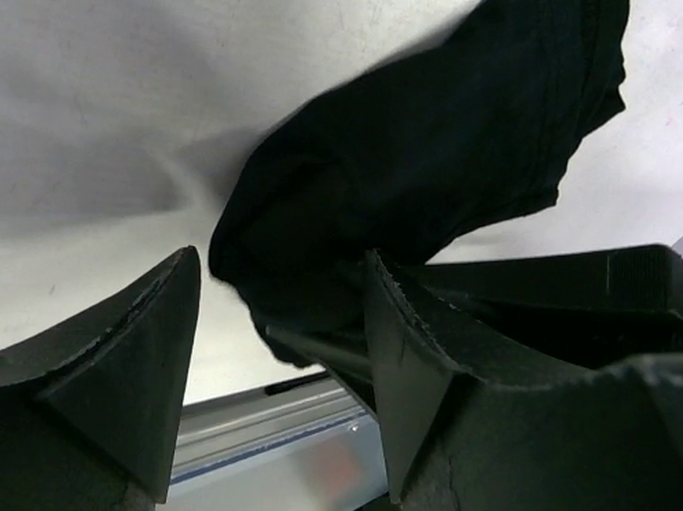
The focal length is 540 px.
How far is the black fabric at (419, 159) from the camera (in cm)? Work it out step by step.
Physical size ≈ 17.0 cm
Edge pixels: (224, 281), (622, 34)
Size in the image = √((622 − 224)² + (281 − 34)²) = 468 px
Distance from the camera = focal length × physical size / size in the image = 540 × 17.0 / 468 = 19.6 cm
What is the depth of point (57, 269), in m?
0.156
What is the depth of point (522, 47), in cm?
17.8
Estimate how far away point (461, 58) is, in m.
0.170
